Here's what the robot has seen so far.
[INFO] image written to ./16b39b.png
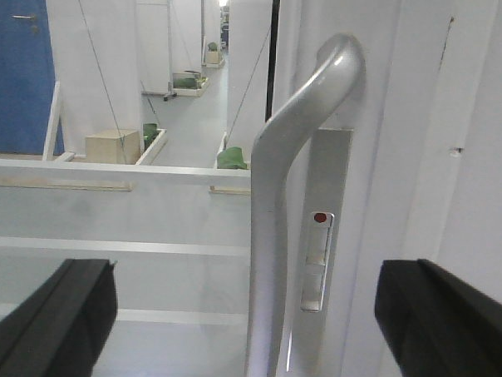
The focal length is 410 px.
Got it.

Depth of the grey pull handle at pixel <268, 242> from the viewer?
about 291 millimeters
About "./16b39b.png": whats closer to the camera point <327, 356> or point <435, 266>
point <435, 266>
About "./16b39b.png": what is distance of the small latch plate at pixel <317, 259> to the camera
about 331 millimeters
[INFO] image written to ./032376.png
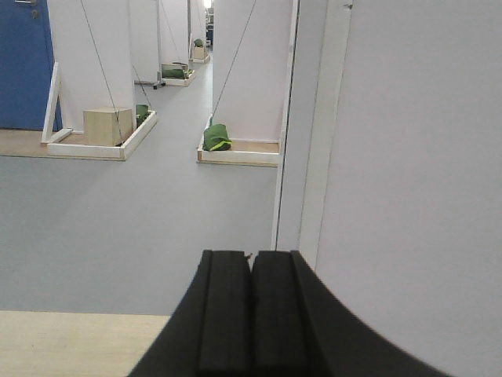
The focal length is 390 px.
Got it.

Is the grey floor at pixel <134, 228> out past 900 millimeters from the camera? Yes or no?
yes
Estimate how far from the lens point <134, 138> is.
about 2869 millimeters
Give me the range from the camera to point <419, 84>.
about 500 millimeters
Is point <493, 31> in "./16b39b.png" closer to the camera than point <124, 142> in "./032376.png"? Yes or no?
yes
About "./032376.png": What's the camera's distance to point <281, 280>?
about 98 millimeters
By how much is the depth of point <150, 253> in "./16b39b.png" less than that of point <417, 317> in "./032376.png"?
222 millimeters
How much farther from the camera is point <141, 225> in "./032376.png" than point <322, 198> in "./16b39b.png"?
1565 millimeters
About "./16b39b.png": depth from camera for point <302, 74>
about 273 millimeters
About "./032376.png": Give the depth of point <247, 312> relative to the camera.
about 86 millimeters
